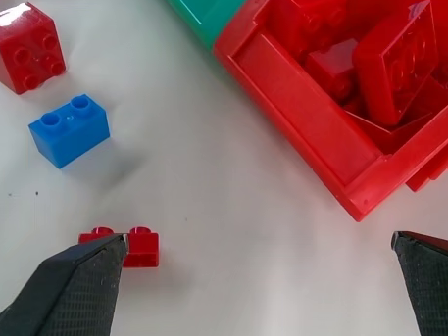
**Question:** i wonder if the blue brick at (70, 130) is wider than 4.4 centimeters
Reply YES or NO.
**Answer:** NO

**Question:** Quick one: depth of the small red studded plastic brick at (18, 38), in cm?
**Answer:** 19 centimeters

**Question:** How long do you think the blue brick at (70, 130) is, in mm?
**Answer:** 38 millimeters

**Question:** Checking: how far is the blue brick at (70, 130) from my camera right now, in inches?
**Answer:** 7 inches

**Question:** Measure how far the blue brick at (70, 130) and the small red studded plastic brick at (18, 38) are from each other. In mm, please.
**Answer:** 55 millimeters

